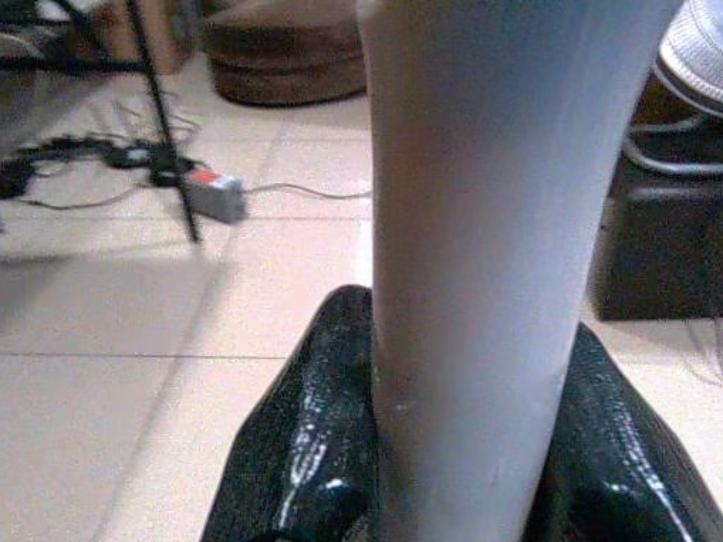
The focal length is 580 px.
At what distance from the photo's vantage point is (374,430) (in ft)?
0.208

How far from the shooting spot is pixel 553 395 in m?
0.060

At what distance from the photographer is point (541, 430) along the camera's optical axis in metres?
0.061

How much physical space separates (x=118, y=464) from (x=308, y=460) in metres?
1.011

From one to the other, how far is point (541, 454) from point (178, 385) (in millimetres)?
1073

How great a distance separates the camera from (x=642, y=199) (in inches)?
37.46

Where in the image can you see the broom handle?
(497, 206)

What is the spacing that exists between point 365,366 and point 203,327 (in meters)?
1.162

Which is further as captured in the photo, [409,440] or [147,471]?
[147,471]

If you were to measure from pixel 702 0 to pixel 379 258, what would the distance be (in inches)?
43.92

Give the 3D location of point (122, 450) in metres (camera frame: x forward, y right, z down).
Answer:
(0.963, -0.388, 0.292)

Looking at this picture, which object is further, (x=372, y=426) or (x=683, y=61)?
(x=683, y=61)

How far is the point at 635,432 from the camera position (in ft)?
0.195

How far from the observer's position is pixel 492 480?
6.2 centimetres

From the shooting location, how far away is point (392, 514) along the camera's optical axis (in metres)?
0.069

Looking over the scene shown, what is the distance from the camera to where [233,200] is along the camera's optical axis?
146.3 centimetres

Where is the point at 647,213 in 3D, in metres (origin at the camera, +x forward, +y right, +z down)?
(0.960, 0.486, -0.098)
